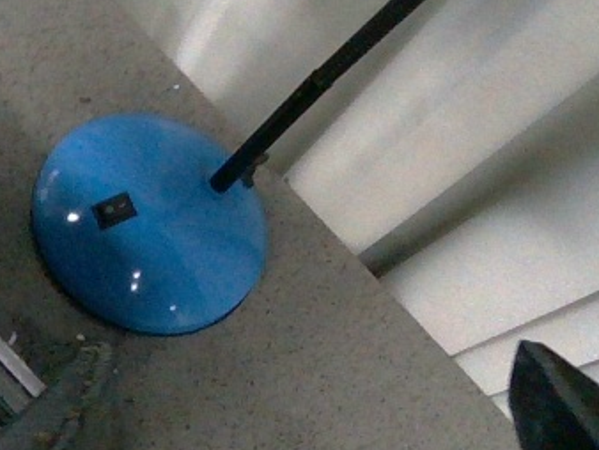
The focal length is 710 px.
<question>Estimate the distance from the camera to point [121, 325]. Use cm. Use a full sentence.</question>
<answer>The distance from the camera to point [121, 325] comes out to 36.6 cm.</answer>
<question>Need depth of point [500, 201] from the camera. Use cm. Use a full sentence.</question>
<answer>Looking through the camera, point [500, 201] is about 41.6 cm away.</answer>
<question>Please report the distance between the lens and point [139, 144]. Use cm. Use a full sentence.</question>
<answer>The estimated depth of point [139, 144] from the camera is 40.2 cm.</answer>
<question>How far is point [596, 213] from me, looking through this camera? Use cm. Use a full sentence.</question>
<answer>Relative to the camera, point [596, 213] sits at a depth of 35.7 cm.</answer>
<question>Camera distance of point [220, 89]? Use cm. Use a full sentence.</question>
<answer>In camera coordinates, point [220, 89] has a depth of 47.4 cm.</answer>
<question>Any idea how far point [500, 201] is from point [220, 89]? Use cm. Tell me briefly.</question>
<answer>Straight-line distance, point [500, 201] to point [220, 89]: 19.5 cm.</answer>
